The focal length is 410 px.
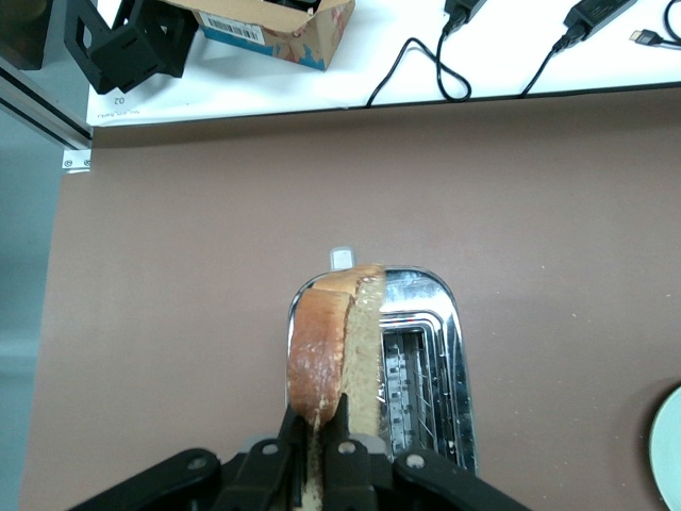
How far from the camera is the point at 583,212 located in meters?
0.547

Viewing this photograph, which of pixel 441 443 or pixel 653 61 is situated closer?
pixel 441 443

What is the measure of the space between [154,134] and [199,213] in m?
0.150

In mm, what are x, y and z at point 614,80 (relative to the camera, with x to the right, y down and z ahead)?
(390, -259, 590)

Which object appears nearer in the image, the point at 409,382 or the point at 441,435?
the point at 441,435

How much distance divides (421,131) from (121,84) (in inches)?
16.97

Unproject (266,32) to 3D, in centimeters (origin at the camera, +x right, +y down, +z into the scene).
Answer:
(-11.0, -32.3, 58.2)

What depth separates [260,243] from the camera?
0.568 m

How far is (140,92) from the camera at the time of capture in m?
0.631

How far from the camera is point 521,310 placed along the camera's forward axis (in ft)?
1.728

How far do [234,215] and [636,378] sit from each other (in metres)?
0.558

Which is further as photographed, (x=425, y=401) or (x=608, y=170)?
(x=608, y=170)

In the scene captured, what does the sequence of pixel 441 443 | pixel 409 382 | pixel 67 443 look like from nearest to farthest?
pixel 441 443 < pixel 409 382 < pixel 67 443

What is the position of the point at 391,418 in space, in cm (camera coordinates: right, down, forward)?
(4.0, 13.7, 35.5)

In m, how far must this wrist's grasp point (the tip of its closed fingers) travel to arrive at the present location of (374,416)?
0.024

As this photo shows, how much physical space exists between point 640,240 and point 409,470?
1.877 feet

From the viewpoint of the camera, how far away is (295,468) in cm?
12.5

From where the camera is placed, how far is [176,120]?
619 millimetres

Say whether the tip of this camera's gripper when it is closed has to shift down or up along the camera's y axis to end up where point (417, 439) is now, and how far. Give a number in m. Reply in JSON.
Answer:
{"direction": "down", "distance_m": 0.091}

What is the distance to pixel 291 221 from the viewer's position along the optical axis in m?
0.572

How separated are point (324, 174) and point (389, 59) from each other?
0.684 feet

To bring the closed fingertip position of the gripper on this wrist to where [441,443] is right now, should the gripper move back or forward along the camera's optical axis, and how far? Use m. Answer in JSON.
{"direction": "forward", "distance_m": 0.169}

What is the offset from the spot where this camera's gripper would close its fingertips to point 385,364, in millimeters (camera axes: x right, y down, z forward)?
(47, 29, 198)

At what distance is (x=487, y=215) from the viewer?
55.6 centimetres

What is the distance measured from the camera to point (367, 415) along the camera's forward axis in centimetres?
16.6

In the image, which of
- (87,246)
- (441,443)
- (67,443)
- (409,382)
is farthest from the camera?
(87,246)

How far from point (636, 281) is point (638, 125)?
223mm
